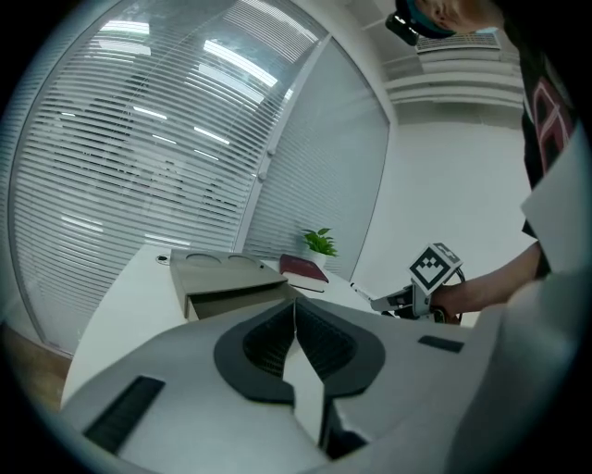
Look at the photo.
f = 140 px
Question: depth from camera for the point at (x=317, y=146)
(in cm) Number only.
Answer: 64.2

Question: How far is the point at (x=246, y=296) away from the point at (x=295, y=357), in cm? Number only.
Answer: 16.0

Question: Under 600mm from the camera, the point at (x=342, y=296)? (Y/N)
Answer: Y

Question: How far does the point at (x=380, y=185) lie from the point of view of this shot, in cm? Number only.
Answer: 119.6

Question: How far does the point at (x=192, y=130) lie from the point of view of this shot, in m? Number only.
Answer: 0.316

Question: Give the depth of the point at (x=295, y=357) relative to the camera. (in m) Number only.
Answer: 0.168

